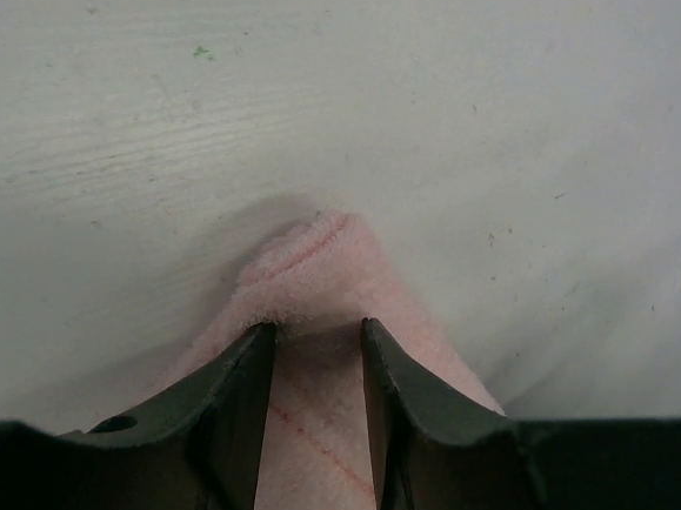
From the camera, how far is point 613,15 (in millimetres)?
281

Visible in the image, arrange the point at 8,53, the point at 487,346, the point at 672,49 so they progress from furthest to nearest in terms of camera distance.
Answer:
1. the point at 672,49
2. the point at 487,346
3. the point at 8,53

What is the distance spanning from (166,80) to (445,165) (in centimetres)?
12.5

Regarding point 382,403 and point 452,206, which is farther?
point 452,206

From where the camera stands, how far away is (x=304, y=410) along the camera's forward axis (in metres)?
0.16

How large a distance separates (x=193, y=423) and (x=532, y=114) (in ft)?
0.78

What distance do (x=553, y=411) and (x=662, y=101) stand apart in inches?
9.16

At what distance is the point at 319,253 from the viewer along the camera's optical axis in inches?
6.12

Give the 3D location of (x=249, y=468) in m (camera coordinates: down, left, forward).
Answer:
(0.049, 0.021, 0.106)

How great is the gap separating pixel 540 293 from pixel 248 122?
0.19 metres

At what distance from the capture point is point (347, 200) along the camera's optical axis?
18.5 cm

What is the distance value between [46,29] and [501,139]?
0.20 metres

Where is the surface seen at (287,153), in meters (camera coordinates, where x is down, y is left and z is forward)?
(-0.038, 0.020, 0.170)

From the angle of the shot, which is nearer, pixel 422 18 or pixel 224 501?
pixel 224 501

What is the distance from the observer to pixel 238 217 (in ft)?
0.53

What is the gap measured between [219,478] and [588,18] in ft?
1.02

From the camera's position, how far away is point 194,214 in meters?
0.15

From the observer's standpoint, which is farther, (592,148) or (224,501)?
(592,148)

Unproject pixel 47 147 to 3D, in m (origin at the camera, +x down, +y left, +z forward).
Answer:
(-0.031, 0.084, 0.130)

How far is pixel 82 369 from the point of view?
5.45 inches

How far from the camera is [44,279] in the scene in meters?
0.13

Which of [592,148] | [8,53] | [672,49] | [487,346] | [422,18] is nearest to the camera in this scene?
[8,53]

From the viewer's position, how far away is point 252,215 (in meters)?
0.16
